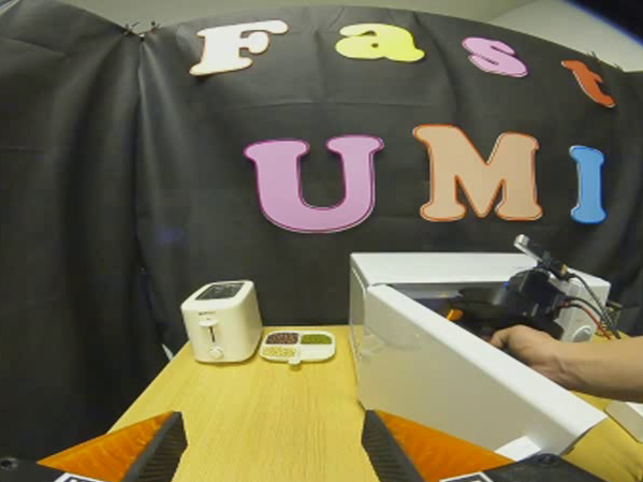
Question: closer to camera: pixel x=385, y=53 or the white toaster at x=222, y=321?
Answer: The white toaster at x=222, y=321

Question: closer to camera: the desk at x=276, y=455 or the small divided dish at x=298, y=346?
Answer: The desk

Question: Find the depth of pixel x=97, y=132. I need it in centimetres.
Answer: 62.3 cm

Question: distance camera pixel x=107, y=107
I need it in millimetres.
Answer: 645 mm

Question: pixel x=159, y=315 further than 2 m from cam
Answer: No

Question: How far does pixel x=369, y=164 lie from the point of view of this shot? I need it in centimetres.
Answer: 78.0 cm

